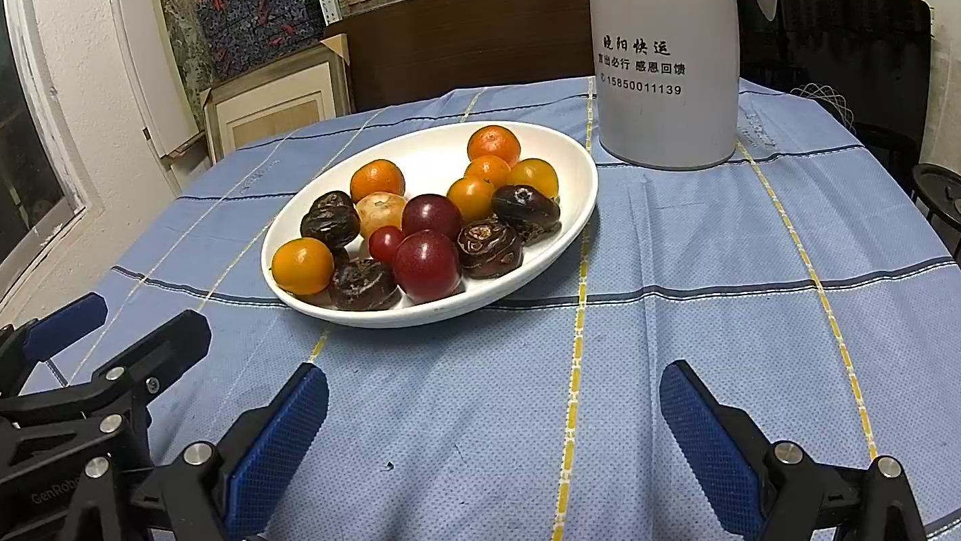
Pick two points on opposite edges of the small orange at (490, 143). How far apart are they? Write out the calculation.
Actual size: about 4.5 cm
Edges: (468, 140), (521, 148)
Size in the image = sqrt((521 - 468)^2 + (148 - 140)^2) = 54 px
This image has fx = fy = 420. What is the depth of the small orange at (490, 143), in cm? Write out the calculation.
Distance from the camera = focal length * actual size / size in the image = 420 * 4.5 / 54 = 35.0 cm
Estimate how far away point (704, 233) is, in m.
0.264
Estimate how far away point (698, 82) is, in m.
0.286
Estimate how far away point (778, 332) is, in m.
0.187
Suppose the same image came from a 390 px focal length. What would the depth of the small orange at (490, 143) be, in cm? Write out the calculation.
Distance from the camera = focal length * actual size / size in the image = 390 * 4.5 / 54 = 32.5 cm
